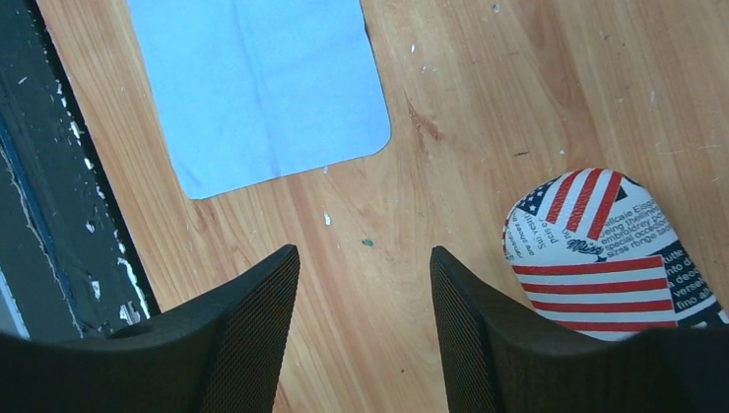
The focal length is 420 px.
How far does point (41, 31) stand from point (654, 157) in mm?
353

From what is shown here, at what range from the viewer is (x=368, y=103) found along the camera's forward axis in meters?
0.209

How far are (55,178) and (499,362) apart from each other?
0.326 meters

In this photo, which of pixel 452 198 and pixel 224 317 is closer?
pixel 224 317

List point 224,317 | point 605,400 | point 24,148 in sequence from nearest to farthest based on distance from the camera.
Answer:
point 605,400 < point 224,317 < point 24,148

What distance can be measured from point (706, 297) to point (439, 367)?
4.91 inches

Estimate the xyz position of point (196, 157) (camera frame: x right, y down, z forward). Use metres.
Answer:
(-0.097, -0.029, 0.249)

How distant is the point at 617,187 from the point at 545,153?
0.132 ft

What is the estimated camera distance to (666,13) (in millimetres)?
162

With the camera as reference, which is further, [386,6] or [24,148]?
[24,148]

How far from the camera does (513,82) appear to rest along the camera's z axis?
0.608 ft

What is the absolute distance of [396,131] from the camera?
0.680 feet

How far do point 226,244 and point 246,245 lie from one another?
14 millimetres

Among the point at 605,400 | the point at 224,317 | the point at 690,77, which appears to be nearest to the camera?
the point at 605,400

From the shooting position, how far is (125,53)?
0.828 ft

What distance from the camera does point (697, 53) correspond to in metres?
0.161

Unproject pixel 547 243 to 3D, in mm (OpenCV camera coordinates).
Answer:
(72, 15, 163)

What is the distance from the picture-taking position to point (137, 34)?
24.7 centimetres

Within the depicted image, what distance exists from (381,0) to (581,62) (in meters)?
0.094

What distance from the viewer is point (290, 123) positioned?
0.739 feet

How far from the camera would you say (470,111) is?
19.4 centimetres

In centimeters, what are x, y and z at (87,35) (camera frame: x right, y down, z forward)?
(-16.8, -10.3, 25.9)

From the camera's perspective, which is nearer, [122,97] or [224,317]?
[224,317]
